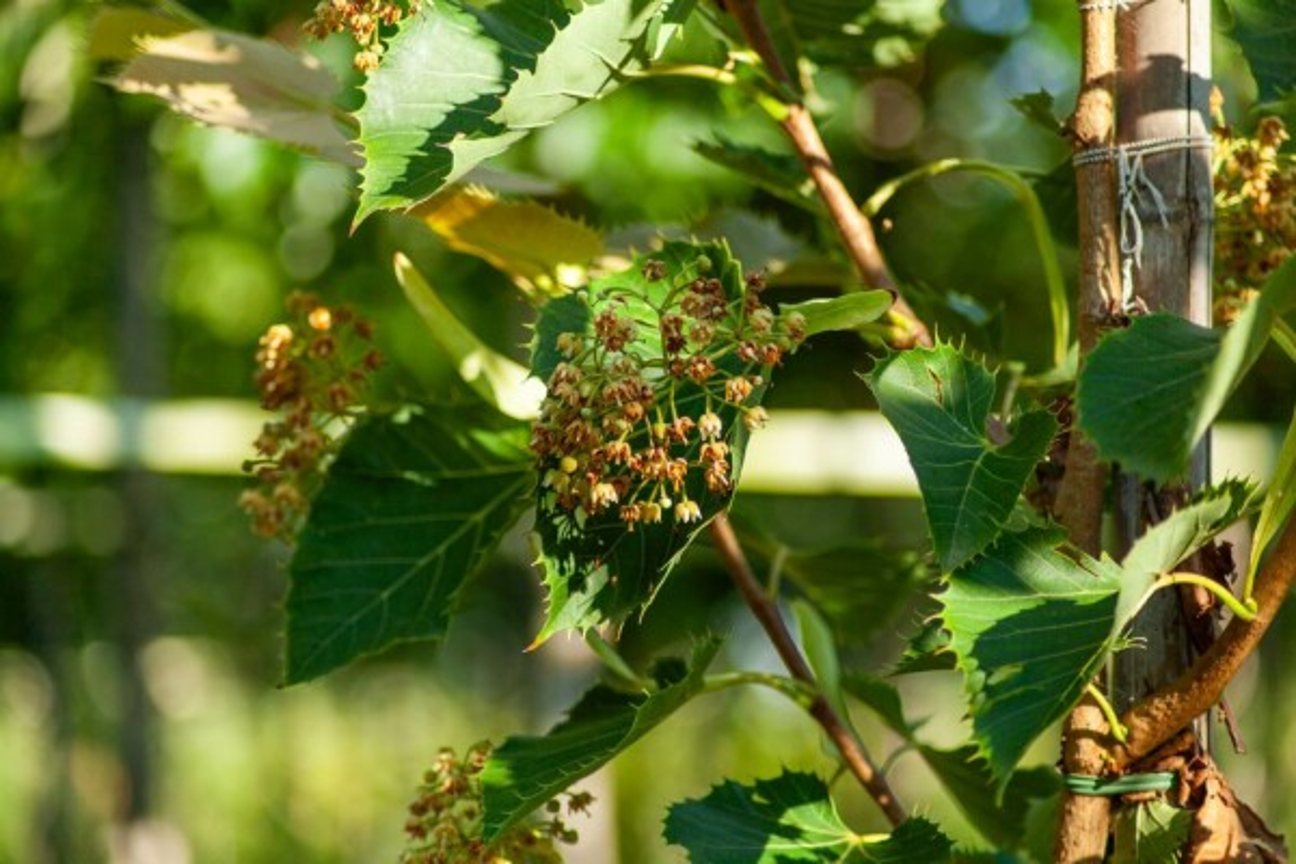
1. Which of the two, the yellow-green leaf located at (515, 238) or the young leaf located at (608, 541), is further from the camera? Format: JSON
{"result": "yellow-green leaf"}
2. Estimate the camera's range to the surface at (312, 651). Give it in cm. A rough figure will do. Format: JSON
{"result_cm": 84}
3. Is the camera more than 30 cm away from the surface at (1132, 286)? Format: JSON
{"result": true}
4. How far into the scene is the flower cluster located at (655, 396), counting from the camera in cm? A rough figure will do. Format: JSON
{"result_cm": 73}
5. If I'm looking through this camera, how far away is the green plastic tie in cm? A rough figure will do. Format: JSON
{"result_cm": 75}
